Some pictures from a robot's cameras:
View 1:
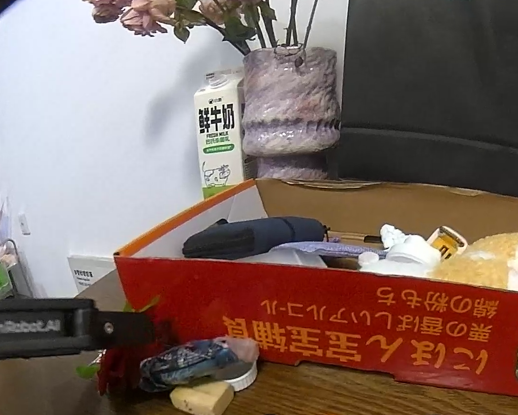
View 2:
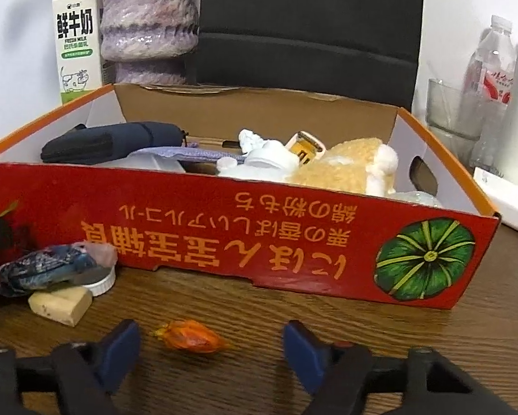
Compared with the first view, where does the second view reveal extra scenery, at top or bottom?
bottom
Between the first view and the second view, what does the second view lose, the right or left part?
left
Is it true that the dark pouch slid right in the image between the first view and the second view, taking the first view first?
no
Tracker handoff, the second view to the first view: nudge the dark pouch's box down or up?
down
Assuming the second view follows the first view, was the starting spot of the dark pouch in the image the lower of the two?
yes
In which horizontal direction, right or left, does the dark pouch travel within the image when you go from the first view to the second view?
left
